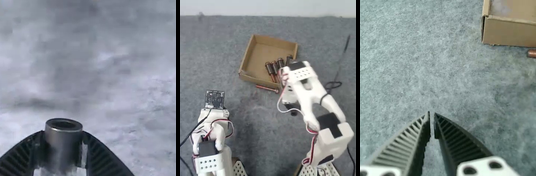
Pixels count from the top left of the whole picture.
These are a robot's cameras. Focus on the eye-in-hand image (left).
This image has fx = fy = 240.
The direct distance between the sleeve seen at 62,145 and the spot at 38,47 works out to 5.1 centimetres.
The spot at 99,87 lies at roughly 14.0 centimetres from the camera.
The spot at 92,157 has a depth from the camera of 10.5 centimetres.
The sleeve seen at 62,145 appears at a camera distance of 10.7 centimetres.
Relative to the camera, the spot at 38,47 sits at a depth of 12.0 centimetres.
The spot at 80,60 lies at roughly 12.8 centimetres from the camera.
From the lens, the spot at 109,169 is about 9.8 centimetres away.
